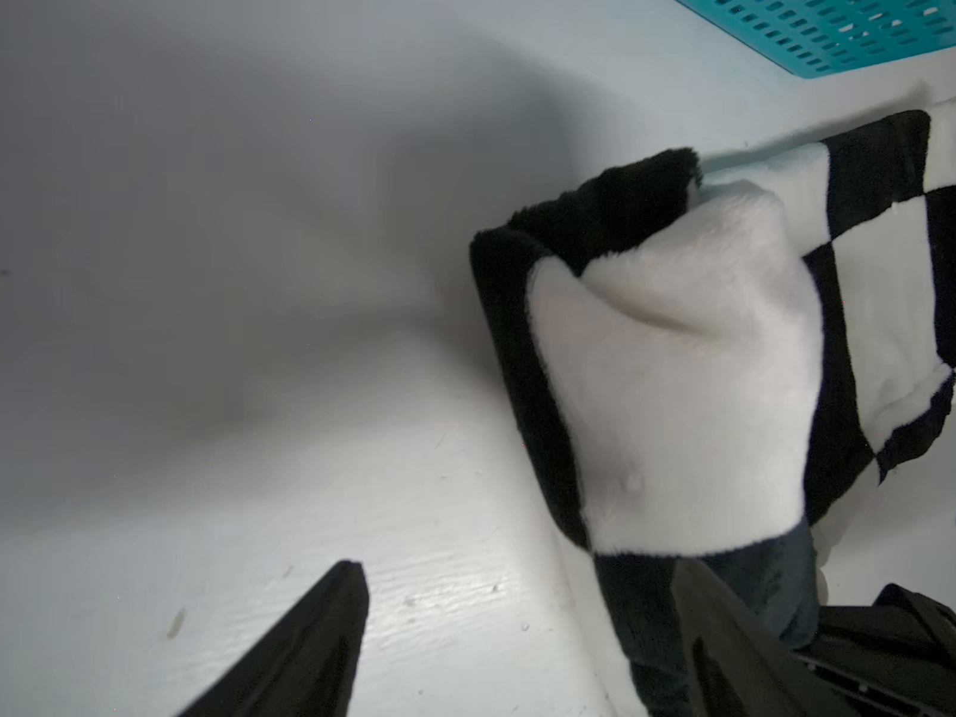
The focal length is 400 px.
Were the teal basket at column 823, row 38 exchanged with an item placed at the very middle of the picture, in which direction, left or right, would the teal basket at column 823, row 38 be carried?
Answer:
left
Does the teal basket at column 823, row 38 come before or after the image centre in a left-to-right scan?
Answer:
after
